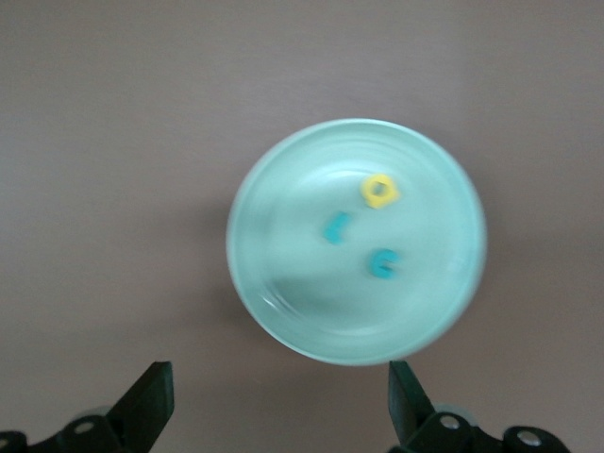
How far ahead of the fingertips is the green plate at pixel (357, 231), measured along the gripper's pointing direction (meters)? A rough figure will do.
0.14
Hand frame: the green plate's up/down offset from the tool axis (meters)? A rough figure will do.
0.05 up
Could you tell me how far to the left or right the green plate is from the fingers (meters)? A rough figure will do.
0.05 right
